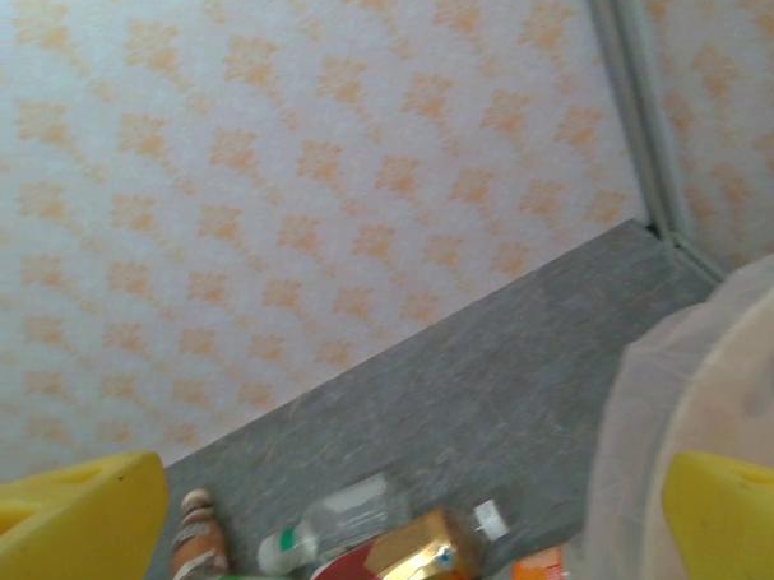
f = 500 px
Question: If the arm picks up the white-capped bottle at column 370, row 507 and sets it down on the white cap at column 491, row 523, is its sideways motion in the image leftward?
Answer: no

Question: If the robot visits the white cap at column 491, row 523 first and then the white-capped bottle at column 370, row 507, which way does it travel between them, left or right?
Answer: left

